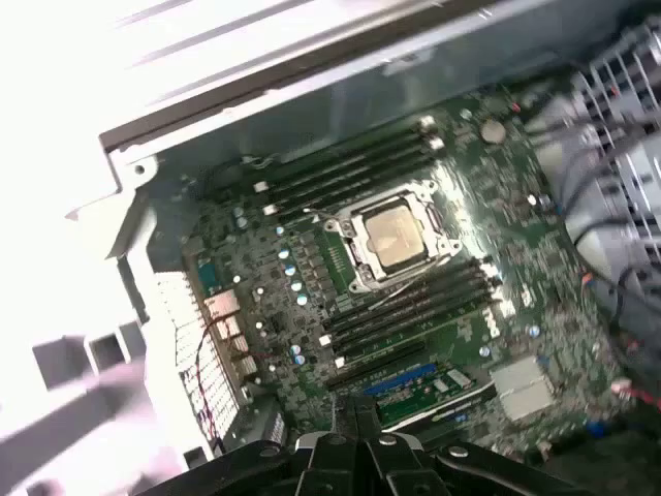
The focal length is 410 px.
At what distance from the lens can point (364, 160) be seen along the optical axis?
34.2cm

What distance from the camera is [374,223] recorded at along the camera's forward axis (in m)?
0.342

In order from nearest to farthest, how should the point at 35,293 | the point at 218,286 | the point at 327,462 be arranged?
the point at 327,462 → the point at 35,293 → the point at 218,286

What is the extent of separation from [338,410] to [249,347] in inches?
8.31

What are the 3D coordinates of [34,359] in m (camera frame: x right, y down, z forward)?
(-0.187, 0.068, 0.258)

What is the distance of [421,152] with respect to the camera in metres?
0.344

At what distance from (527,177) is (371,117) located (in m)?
0.152

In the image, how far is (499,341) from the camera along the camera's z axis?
348 millimetres

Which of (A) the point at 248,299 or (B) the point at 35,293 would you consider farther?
(A) the point at 248,299

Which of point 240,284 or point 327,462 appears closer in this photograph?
point 327,462

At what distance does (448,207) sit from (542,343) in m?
0.141

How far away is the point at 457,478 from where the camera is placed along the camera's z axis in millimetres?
98

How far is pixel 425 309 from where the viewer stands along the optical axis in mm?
345

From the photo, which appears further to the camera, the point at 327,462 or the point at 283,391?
the point at 283,391

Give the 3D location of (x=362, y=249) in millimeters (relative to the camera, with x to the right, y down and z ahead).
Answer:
(28, -2, 343)

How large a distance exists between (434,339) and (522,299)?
83 mm

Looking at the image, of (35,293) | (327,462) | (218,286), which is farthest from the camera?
(218,286)

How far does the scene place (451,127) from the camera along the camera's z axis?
0.347 meters

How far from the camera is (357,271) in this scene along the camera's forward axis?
1.129ft

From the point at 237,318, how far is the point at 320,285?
7.3 cm

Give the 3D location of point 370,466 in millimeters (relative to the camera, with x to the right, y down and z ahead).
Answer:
(11, 55, 105)

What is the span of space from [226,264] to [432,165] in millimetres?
192

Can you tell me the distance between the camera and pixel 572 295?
34.5cm
